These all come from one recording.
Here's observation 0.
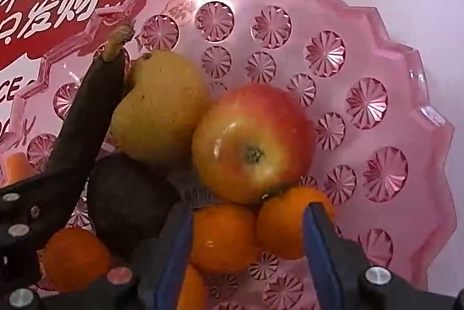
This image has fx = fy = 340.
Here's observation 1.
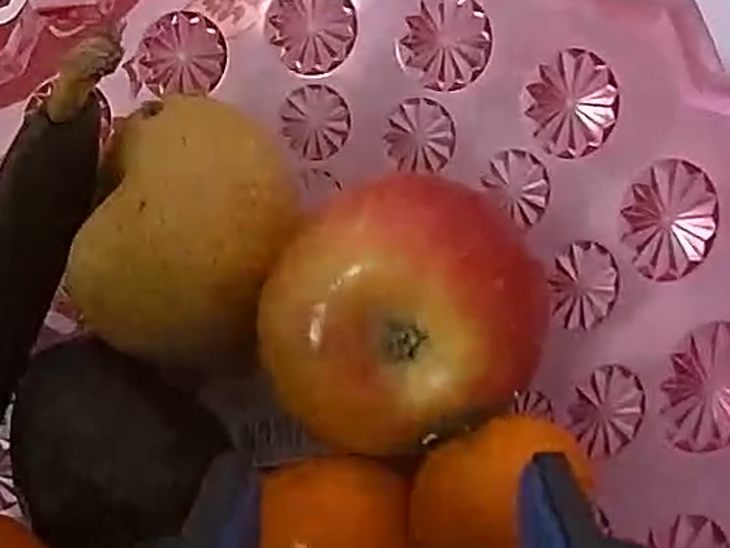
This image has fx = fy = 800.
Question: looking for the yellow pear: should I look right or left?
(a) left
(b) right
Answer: (a)

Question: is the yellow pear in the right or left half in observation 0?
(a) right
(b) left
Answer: (b)

